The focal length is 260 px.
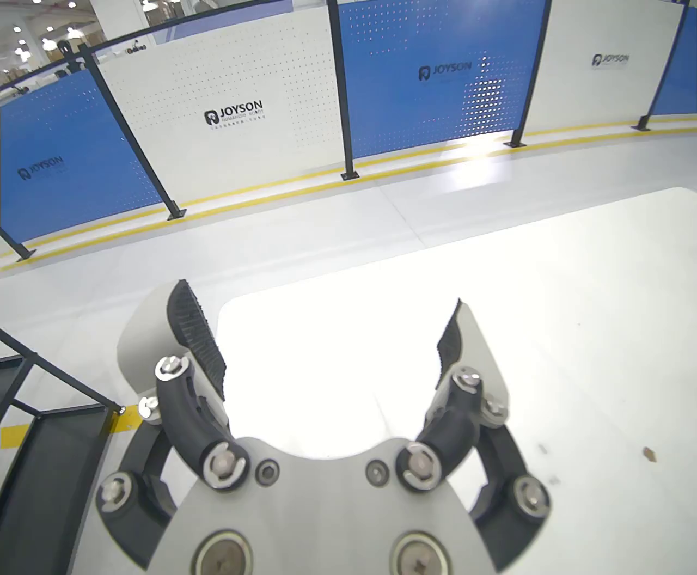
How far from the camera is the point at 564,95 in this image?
190.3 centimetres

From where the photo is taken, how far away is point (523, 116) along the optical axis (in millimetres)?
1979

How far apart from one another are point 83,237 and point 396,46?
2.736 m

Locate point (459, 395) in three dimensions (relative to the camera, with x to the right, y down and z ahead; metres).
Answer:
(0.040, 0.032, 0.079)

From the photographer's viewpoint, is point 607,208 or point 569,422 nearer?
point 569,422

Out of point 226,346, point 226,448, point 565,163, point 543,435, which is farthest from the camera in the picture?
point 565,163

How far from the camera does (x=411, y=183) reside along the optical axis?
1920 mm

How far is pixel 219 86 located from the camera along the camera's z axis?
157.4 centimetres

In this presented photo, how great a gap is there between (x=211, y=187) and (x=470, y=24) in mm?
2105

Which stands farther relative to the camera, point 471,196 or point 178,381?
point 471,196

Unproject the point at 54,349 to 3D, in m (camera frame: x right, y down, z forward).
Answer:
(-1.556, 0.335, 1.358)

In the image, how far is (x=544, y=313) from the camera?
324 mm

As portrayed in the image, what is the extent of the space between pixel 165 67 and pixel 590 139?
330.7cm

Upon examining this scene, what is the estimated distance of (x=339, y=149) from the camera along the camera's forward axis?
6.481 ft

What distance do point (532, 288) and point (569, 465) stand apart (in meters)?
0.225

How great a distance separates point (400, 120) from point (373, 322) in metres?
2.068

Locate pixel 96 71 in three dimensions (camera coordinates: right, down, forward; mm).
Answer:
(-1386, -1298, 1370)

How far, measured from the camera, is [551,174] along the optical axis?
1770mm

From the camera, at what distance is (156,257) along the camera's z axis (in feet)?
5.857

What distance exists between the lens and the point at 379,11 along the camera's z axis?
1.431 metres

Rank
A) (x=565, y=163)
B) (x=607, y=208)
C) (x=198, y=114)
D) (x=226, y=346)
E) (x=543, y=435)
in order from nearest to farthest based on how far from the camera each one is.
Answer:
(x=543, y=435) → (x=226, y=346) → (x=607, y=208) → (x=198, y=114) → (x=565, y=163)

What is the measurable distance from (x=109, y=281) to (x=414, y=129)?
245.0cm

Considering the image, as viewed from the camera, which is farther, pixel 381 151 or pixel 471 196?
pixel 381 151
